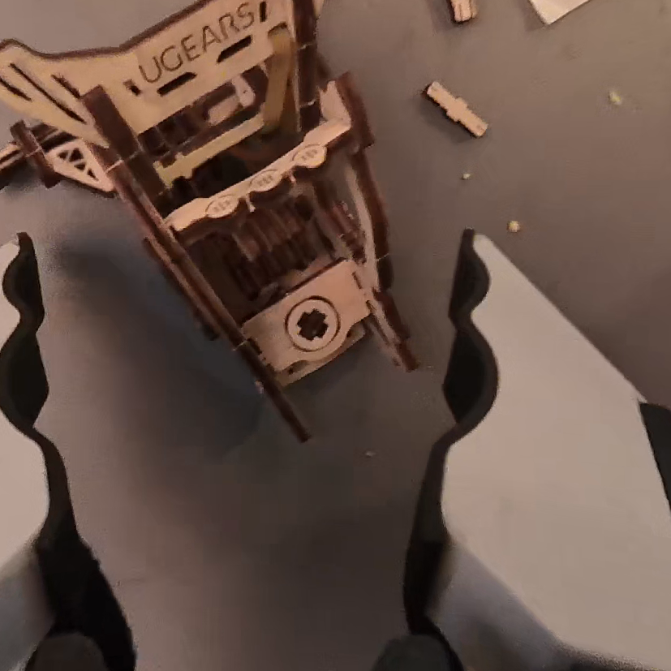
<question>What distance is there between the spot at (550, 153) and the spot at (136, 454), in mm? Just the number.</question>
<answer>135</answer>
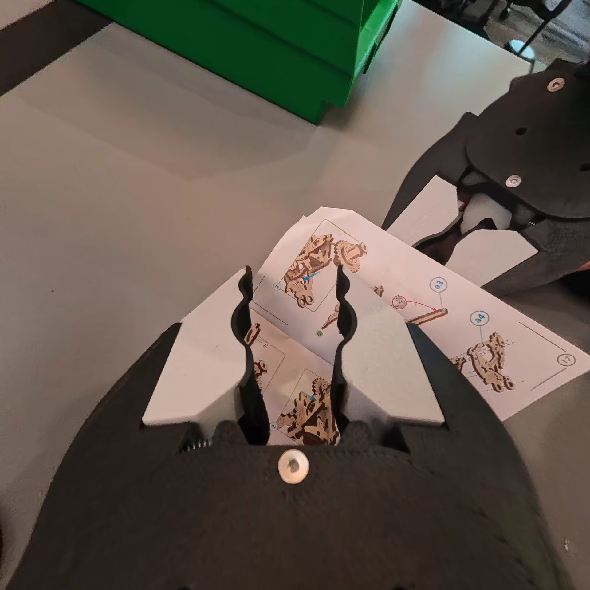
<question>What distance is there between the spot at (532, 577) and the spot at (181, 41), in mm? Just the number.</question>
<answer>341</answer>
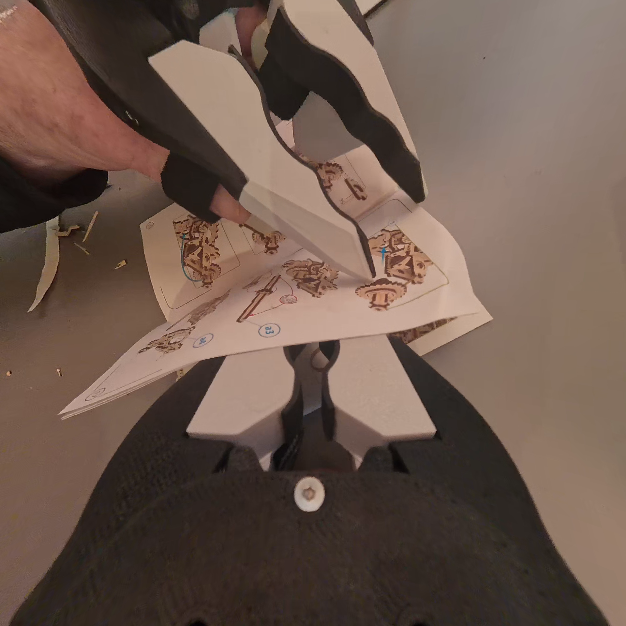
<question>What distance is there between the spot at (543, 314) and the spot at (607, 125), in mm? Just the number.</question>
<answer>110</answer>
